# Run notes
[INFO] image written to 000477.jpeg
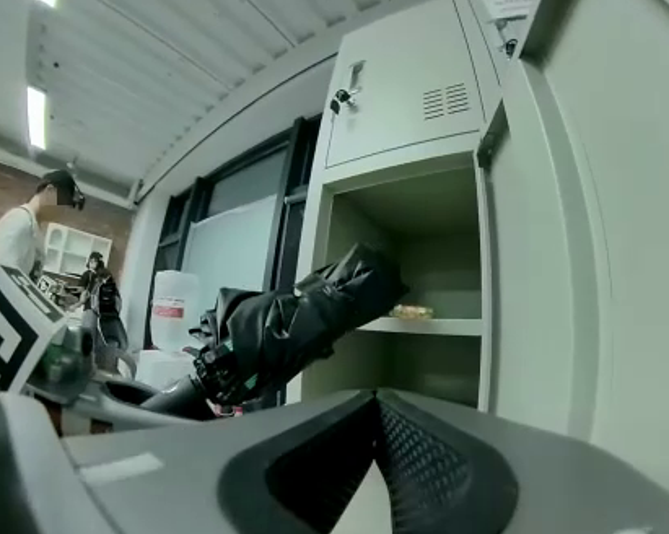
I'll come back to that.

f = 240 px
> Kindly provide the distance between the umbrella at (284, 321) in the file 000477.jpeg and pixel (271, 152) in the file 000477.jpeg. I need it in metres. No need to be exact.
Roughly 2.24 metres.
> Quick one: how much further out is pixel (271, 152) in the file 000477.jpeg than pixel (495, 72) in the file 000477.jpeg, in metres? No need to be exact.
The gap is 1.84 metres.
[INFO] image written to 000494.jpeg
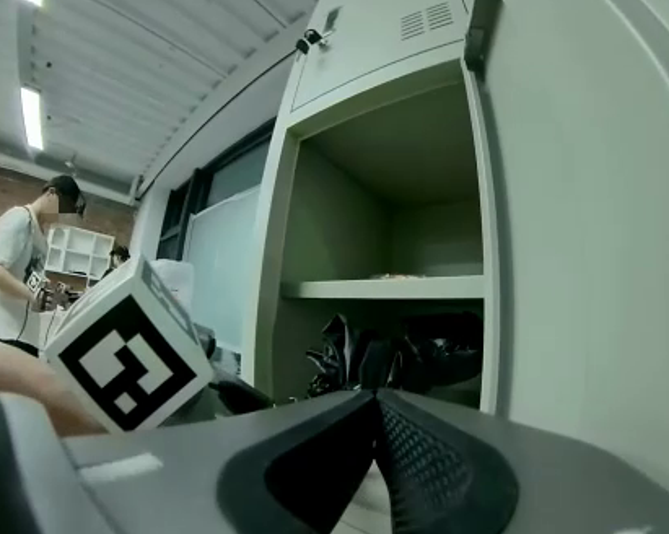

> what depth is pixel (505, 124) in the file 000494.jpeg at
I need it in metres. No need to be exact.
Somewhere near 0.14 metres.
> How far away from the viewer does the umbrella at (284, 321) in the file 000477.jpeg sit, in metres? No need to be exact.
I'd estimate 0.20 metres.
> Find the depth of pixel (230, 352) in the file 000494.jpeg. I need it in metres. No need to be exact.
1.73 metres or so.
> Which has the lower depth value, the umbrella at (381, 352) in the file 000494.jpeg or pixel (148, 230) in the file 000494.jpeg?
The closer one is the umbrella at (381, 352) in the file 000494.jpeg.
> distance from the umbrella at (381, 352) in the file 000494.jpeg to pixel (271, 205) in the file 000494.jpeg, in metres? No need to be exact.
Estimated: 0.22 metres.
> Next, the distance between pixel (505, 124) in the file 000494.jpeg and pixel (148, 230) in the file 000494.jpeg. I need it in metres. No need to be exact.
Roughly 3.97 metres in a straight line.
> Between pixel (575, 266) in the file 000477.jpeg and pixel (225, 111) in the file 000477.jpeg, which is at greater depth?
The more distant is pixel (225, 111) in the file 000477.jpeg.
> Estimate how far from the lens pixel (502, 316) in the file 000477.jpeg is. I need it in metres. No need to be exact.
Its depth is about 0.21 metres.
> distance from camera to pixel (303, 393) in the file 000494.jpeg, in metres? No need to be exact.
Looks like 0.33 metres.
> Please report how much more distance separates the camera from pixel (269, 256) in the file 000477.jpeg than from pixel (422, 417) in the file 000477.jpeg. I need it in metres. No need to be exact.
Estimated 1.46 metres.
